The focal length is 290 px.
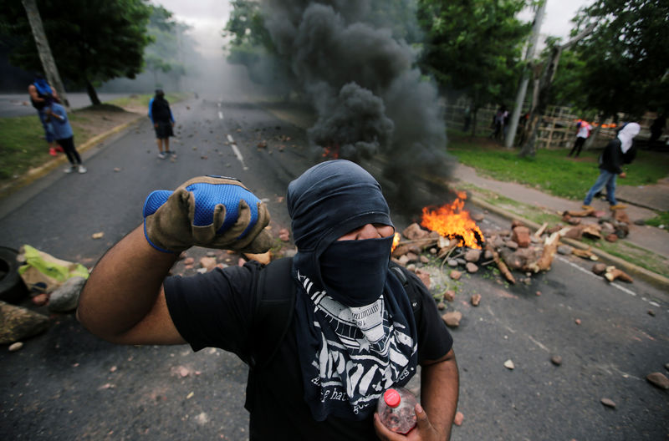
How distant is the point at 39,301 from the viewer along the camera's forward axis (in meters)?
3.17

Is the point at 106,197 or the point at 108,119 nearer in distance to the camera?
the point at 106,197

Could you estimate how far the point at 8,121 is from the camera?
9.09 meters

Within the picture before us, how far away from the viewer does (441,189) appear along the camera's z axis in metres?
7.95

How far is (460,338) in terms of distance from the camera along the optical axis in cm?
328

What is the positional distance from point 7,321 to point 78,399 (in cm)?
113

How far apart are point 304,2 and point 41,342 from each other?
14130 mm

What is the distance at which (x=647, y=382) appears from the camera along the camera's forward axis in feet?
9.57

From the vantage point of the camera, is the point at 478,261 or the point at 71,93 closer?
the point at 478,261

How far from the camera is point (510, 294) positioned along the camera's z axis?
161 inches

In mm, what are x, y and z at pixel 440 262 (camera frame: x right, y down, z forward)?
(1665, 665, 4621)

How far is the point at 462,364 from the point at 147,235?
3.09 meters

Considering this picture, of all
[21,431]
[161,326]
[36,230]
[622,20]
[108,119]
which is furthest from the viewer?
[108,119]

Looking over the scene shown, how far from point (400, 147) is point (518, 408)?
313 inches

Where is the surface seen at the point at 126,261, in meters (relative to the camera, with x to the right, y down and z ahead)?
(-0.70, 0.14, 0.99)

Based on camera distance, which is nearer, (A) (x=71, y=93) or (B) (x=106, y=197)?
(B) (x=106, y=197)

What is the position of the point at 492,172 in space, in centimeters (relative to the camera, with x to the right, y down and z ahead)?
(546, -166, 1012)

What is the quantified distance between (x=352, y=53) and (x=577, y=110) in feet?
39.5

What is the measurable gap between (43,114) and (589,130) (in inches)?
894

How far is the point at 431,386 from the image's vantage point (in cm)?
146

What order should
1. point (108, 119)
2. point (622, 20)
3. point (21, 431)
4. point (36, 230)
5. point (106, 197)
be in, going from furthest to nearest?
point (108, 119)
point (622, 20)
point (106, 197)
point (36, 230)
point (21, 431)

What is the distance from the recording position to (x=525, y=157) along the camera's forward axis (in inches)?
493

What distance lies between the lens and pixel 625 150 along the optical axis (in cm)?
671
